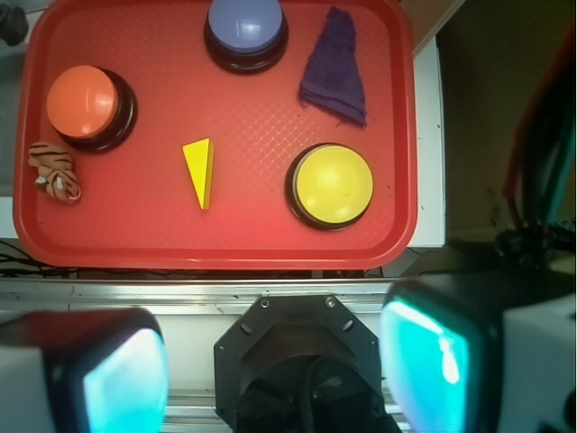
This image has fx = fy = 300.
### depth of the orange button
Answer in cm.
26.2 cm

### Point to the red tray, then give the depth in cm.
x=136, y=244, 28.8 cm

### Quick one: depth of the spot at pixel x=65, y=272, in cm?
28.3 cm

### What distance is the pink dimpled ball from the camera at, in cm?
I can't tell, because I don't see any pink dimpled ball.

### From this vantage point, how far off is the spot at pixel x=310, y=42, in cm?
29.6 cm

